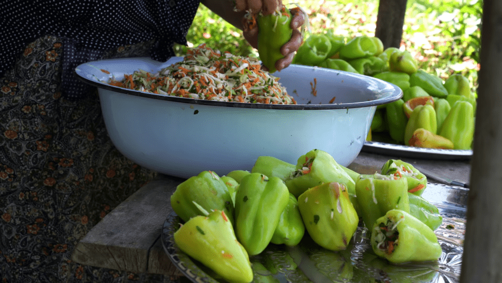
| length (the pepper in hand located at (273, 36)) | 10.9 centimetres. |
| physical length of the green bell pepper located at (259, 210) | 9.4 centimetres. |
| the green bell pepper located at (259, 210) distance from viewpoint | 75.1 centimetres. |
